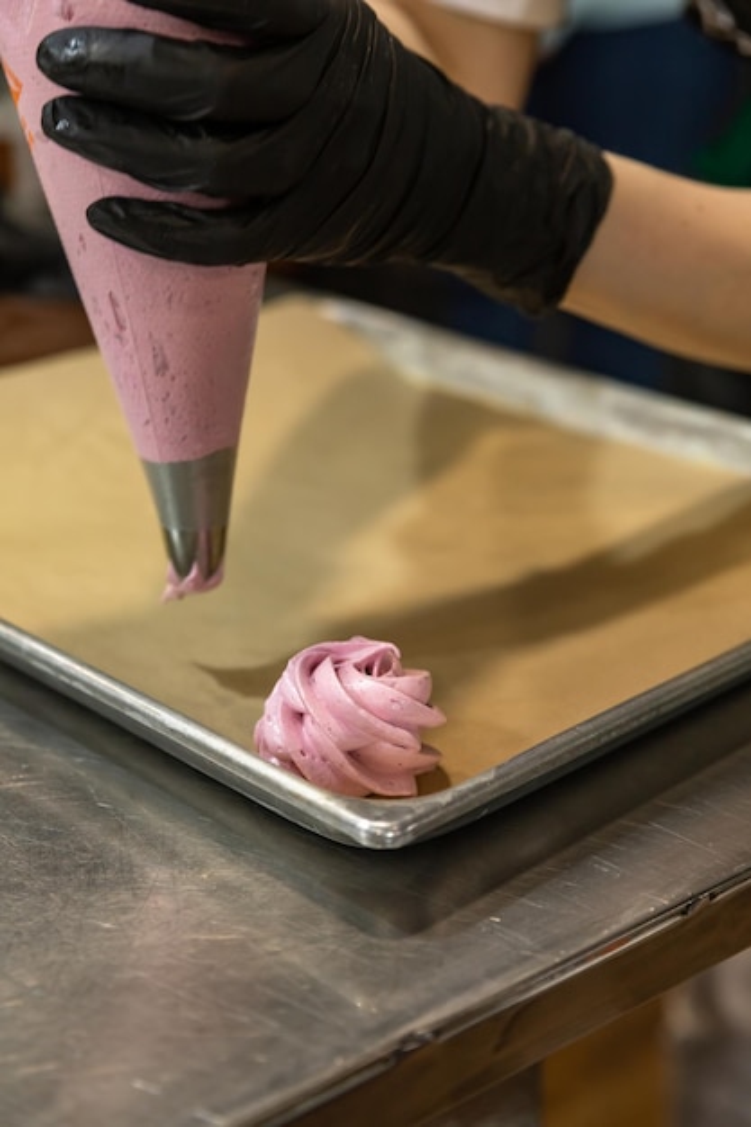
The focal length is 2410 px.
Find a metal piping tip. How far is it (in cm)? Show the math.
Position in the image: (193, 510)
Edges: (193, 461), (195, 573)
Span in the image = √((195 - 193)² + (573 - 461)²) = 112 px
True span ≈ 4.0 cm
Distance = focal length × true span / span in the image = 2410 × 4.0 / 112 = 86.1 cm
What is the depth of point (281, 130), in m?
0.768
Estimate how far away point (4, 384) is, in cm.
112.5
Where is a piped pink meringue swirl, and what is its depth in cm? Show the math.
Position in the image: (350, 719)
Edges: (267, 703), (443, 722)
Span in the image = √((443 - 267)² + (722 - 703)²) = 177 px
True span ≈ 5.7 cm
Distance = focal length × true span / span in the image = 2410 × 5.7 / 177 = 77.6 cm
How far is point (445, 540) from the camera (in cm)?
99.4
